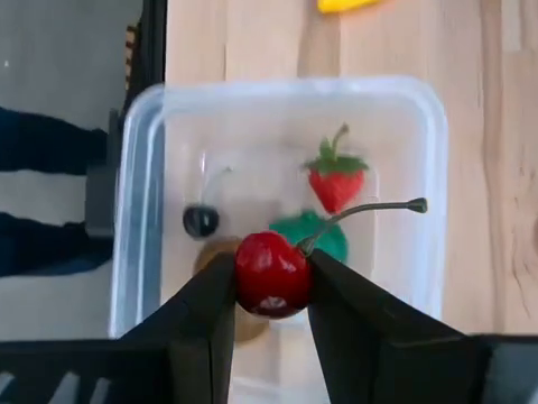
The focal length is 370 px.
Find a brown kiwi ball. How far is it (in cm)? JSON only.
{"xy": [251, 326], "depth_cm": 21.9}
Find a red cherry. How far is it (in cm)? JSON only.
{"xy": [271, 264], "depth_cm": 9.2}
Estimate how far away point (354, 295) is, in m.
0.074
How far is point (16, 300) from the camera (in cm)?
143.2
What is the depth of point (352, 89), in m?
0.176
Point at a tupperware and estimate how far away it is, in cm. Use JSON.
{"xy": [222, 139], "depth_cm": 26.9}
